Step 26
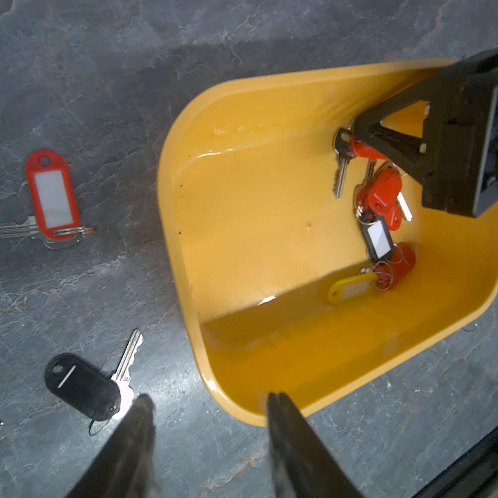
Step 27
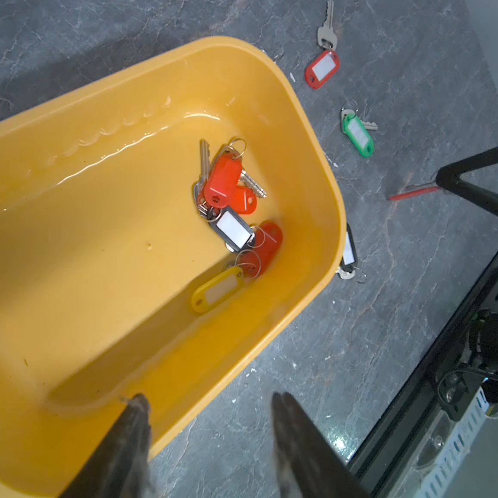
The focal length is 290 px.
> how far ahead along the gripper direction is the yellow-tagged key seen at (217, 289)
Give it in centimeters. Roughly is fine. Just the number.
12
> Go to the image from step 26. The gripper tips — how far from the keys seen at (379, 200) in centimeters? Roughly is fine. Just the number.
21
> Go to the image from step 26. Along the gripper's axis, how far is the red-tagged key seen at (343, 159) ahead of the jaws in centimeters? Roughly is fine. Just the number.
17
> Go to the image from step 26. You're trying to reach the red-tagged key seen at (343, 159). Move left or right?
right
